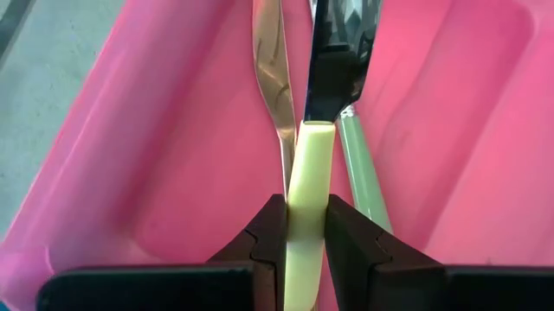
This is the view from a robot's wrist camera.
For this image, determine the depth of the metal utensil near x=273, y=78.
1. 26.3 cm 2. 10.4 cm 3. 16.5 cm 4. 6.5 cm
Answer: 3
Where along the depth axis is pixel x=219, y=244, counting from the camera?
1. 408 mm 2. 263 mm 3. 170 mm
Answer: 3
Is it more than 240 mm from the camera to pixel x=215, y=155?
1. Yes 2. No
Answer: 2
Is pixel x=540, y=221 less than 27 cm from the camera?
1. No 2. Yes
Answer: 2
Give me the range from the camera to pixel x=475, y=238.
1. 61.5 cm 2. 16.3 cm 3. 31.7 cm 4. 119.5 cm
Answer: 2
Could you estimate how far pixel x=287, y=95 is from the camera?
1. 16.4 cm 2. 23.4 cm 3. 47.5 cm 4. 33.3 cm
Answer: 1
